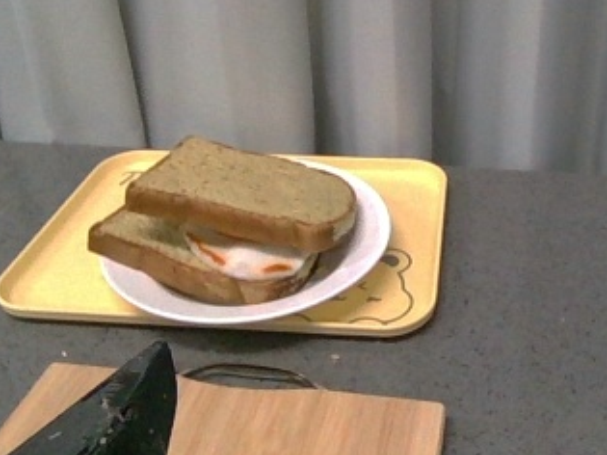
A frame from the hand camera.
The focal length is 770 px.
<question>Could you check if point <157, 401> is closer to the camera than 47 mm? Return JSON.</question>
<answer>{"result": false}</answer>
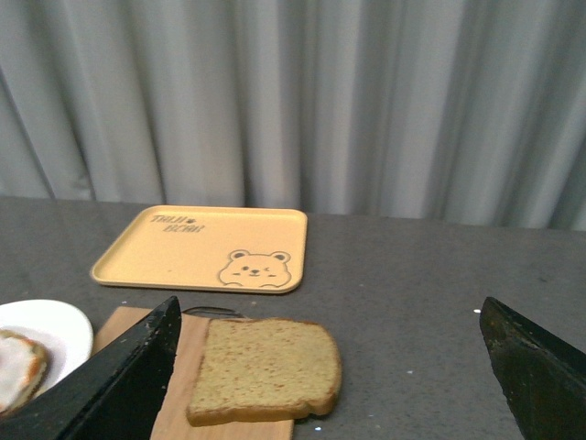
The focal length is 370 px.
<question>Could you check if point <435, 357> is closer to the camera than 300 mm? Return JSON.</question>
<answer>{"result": false}</answer>
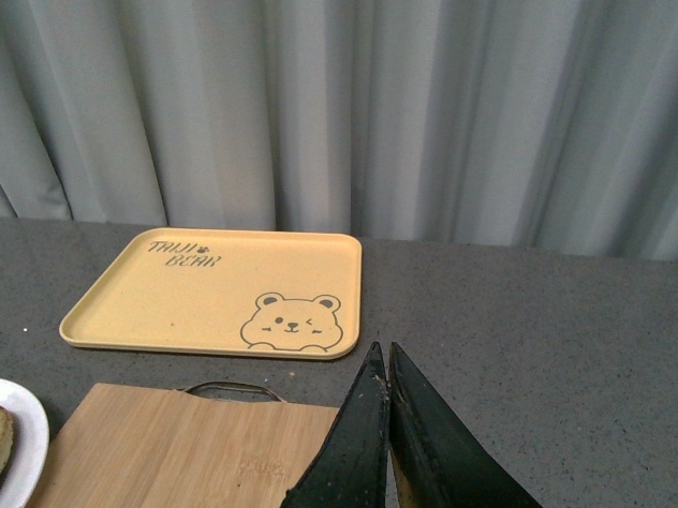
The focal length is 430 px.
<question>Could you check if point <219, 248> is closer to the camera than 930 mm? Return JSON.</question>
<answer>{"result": true}</answer>
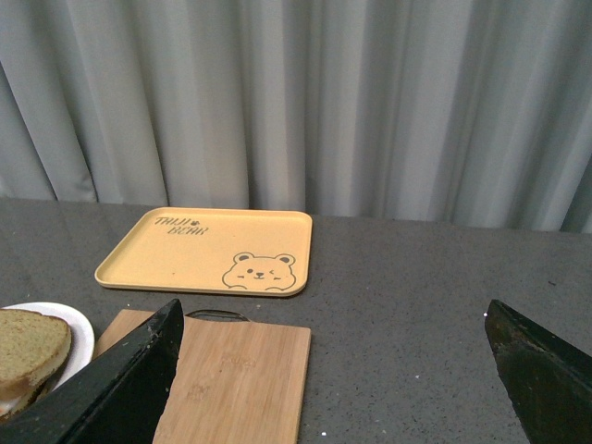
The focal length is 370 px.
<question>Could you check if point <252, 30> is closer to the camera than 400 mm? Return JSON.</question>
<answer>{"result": false}</answer>
